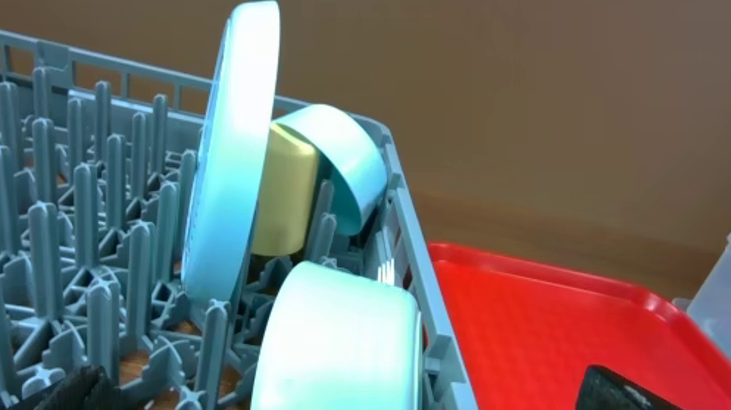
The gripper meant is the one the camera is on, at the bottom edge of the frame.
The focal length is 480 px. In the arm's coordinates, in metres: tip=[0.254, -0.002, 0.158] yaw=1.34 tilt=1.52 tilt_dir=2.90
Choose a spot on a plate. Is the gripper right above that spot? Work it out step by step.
Plate: pixel (234, 149)
Going straight down, the gripper lands: below the picture
Offset right in the picture ≈ -0.050 m
Offset up in the picture ≈ 0.142 m
Picture right, in the arm's axes = (cos(yaw), sin(yaw)) = (cos(1.34), sin(1.34)) = (0.229, 0.973)
Picture up, in the arm's axes = (-sin(yaw), cos(yaw)) = (-0.973, 0.229)
Move = offset right × picture right + offset up × picture up = -0.050 × (0.229, 0.973) + 0.142 × (-0.973, 0.229) = (-0.150, -0.016) m
Goal = tip + move = (0.254, -0.002) + (-0.150, -0.016) = (0.104, -0.018) m
Distance to move = √((-0.150)² + (-0.016)²) = 0.151 m
Lined up (within 0.02 m)? 0.151 ≥ 0.02, so no
